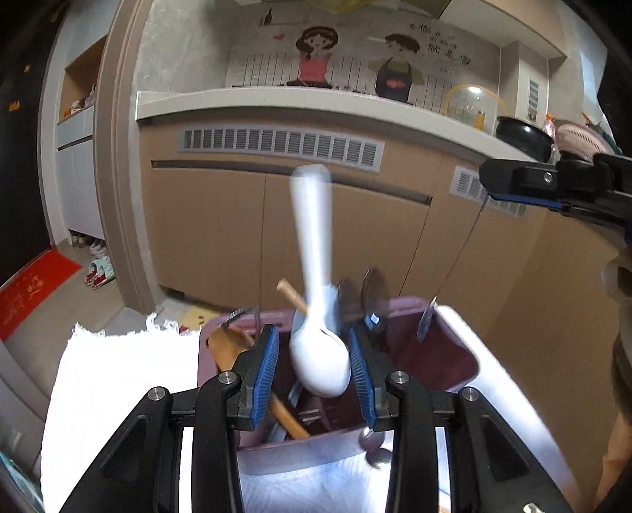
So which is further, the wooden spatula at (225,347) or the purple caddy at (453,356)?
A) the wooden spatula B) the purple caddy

B

